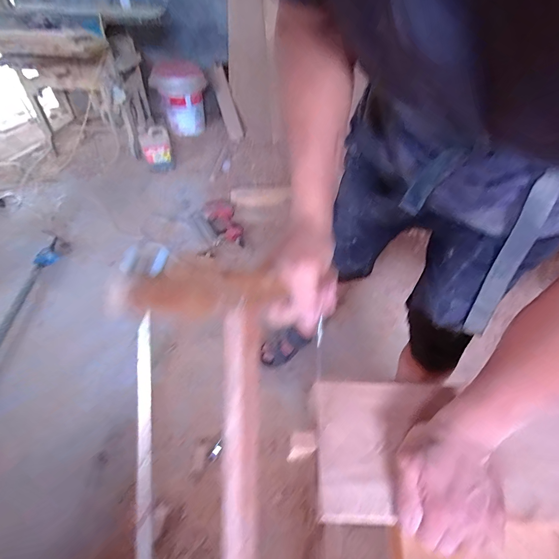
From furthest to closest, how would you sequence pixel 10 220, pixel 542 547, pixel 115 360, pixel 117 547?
pixel 10 220
pixel 115 360
pixel 117 547
pixel 542 547

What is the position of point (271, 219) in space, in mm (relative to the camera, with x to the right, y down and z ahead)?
(-43, -322, 1625)

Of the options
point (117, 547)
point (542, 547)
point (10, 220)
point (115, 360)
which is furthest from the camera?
point (10, 220)

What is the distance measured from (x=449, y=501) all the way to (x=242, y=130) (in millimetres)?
2272

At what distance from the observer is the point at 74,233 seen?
1.371m

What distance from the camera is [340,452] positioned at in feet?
1.171

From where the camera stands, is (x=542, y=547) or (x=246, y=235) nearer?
(x=542, y=547)

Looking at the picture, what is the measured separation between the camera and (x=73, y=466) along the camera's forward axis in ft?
2.541

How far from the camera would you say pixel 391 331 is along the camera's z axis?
1.246 m

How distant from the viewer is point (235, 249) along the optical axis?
1.451 metres

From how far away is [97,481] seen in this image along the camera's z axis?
767 millimetres

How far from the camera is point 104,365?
3.244 feet

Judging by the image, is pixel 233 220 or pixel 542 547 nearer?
pixel 542 547

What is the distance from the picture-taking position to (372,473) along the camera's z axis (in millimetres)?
345

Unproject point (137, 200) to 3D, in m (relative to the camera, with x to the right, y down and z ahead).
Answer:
(-0.746, -0.414, 1.606)

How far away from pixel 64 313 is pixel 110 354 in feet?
0.743

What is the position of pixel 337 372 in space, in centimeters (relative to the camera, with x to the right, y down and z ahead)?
(22.6, 36.1, 118.0)

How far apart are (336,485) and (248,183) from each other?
1.716 metres

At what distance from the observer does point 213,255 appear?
142.6cm

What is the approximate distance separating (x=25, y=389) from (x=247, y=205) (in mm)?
1222

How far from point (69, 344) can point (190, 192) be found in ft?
3.224

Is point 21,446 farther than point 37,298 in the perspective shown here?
No

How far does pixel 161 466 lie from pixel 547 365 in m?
0.923
